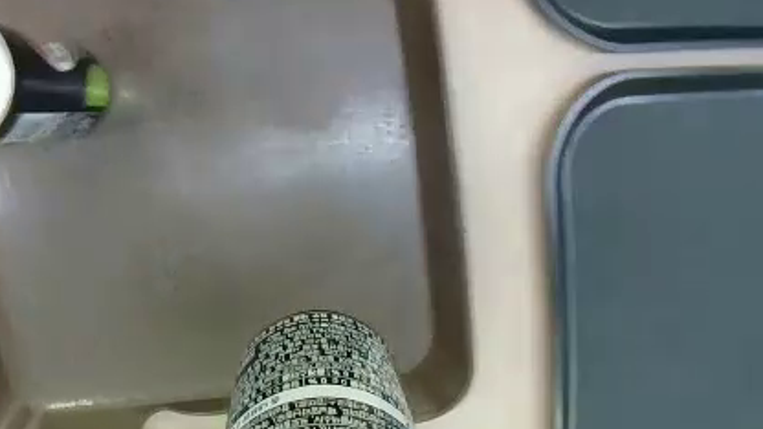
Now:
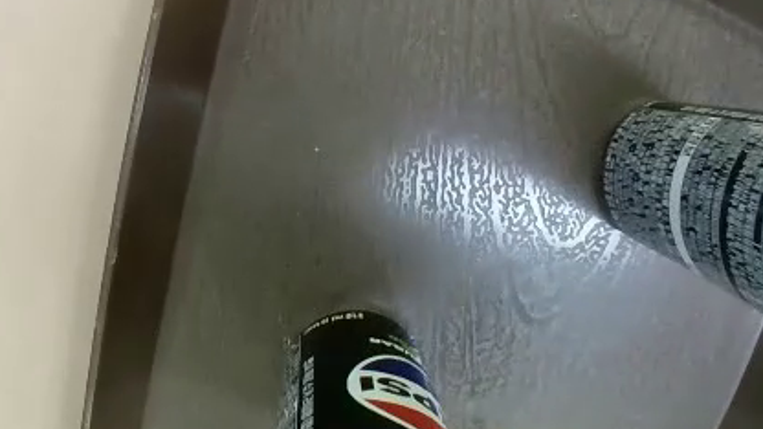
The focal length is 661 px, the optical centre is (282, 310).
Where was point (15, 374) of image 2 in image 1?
out of view
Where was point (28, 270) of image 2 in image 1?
out of view
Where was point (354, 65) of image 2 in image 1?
out of view
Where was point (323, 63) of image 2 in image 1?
out of view
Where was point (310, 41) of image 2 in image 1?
out of view
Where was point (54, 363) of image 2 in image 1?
out of view
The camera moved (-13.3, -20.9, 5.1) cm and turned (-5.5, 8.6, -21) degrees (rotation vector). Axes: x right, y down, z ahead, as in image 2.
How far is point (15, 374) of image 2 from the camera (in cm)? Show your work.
In image 1: out of view, so can't triangulate
Depth ≈ 25.6 cm
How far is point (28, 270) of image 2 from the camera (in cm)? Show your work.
In image 1: out of view, so can't triangulate
Depth ≈ 23.9 cm
